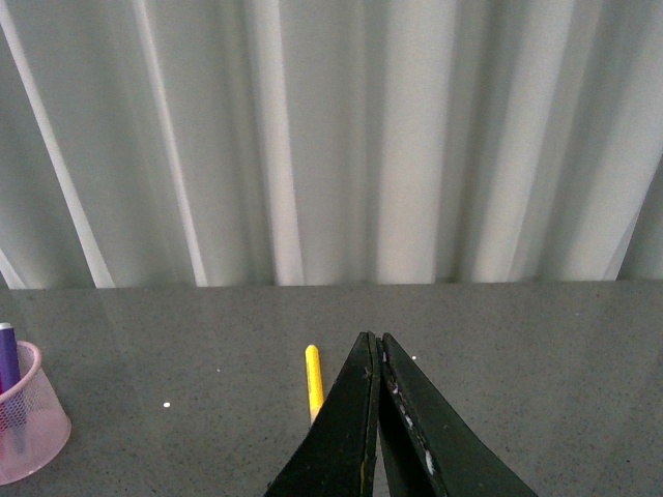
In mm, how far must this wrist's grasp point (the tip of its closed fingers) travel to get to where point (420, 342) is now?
453

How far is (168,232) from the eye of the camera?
66.9 cm

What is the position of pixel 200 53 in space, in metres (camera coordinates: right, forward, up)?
(-0.163, 0.508, 0.248)

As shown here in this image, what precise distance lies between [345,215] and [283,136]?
16.5 centimetres

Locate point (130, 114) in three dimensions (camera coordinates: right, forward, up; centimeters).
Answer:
(-28.2, 57.2, 19.5)

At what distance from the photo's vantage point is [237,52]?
528 millimetres

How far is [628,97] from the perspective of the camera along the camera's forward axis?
1.706ft

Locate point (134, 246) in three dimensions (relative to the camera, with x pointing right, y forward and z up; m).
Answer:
(-0.316, 0.657, 0.011)

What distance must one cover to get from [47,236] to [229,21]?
1.474ft

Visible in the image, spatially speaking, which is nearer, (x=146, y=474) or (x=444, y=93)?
(x=146, y=474)

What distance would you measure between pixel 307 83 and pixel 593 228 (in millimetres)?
470

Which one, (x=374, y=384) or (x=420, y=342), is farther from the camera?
(x=420, y=342)

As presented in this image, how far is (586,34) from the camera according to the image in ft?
1.65

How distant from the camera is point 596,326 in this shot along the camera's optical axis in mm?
553

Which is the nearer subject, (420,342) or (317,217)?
(420,342)

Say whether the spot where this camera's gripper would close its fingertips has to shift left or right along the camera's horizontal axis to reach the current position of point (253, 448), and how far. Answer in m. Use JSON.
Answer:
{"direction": "left", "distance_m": 0.085}

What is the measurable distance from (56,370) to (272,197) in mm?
353

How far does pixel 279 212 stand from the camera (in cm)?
61.0

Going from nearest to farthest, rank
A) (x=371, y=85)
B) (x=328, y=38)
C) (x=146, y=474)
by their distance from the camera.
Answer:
(x=146, y=474) < (x=328, y=38) < (x=371, y=85)

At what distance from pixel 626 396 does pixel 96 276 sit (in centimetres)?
74.2

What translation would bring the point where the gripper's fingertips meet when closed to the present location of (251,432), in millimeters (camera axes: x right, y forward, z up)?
(-90, 318, -160)

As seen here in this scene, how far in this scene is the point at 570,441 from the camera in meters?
0.40

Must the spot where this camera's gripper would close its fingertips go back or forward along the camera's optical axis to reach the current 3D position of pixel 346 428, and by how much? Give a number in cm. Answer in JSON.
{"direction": "back", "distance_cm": 3.3}

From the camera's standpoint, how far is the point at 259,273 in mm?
711

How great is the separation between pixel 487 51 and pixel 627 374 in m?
0.43

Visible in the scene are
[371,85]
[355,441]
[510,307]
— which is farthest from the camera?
[510,307]

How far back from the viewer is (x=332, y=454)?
0.203 ft
